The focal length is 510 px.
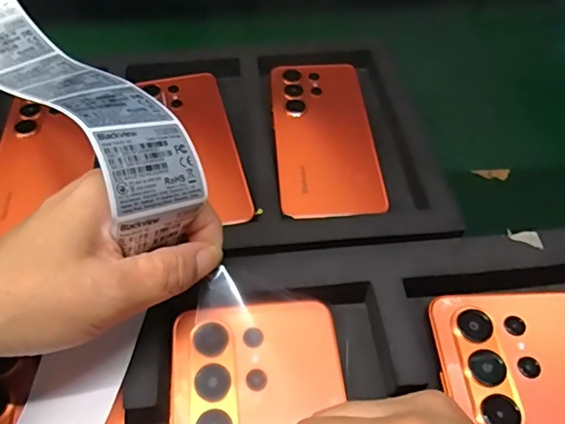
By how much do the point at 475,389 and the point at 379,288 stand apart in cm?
6.0

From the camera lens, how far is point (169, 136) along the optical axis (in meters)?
0.21

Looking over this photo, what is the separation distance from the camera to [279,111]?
0.43 metres

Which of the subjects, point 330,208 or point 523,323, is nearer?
point 523,323

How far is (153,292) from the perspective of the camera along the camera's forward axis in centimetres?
19.6

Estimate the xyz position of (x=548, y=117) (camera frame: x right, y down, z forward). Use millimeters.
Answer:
(966, -346, 1923)

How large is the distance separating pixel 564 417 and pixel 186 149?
19.9 cm

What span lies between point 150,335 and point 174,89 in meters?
0.27

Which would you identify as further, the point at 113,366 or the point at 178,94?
the point at 178,94

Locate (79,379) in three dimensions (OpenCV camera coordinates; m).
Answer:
(-0.089, 0.074, 0.221)

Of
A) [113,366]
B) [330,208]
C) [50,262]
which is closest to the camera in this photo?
[50,262]

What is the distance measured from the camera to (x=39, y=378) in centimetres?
22.5

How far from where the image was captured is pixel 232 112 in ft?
1.41

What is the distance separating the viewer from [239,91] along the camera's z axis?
44.3 centimetres

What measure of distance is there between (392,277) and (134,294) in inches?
4.92

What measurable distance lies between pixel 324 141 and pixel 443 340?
20.6 centimetres

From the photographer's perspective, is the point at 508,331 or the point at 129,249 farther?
the point at 508,331

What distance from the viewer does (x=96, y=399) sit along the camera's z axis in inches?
8.35

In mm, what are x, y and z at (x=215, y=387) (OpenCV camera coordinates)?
(-30, 78, 229)

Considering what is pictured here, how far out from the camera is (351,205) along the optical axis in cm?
37.0

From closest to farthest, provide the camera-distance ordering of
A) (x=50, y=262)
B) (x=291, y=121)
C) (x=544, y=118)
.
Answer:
(x=50, y=262) → (x=291, y=121) → (x=544, y=118)

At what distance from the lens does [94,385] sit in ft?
0.71

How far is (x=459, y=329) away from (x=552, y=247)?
6.5 centimetres
